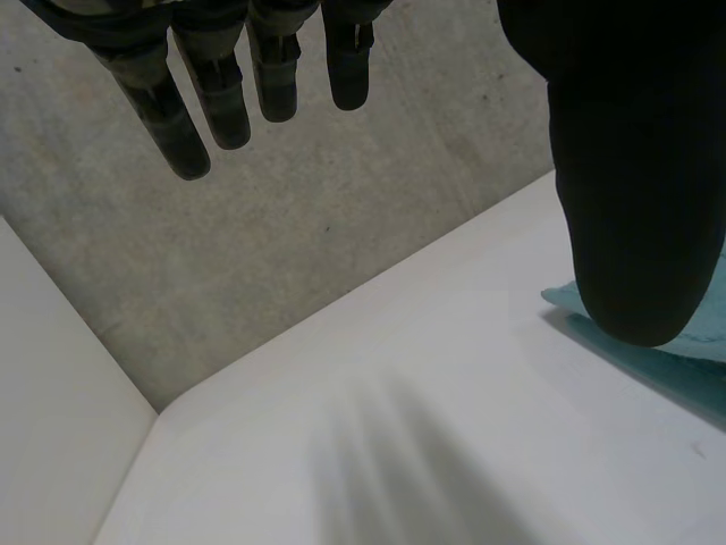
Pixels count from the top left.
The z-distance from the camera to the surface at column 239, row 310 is 66.1 cm.
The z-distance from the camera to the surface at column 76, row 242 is 60.1 cm.
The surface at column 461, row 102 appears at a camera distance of 66.7 cm.
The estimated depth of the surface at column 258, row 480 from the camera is 36.3 cm.
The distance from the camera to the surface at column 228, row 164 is 61.9 cm.
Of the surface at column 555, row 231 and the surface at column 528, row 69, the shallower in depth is the surface at column 555, row 231.
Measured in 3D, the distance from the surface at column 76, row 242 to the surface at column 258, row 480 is 44.2 cm.
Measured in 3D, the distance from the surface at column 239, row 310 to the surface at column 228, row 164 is 21.2 cm.
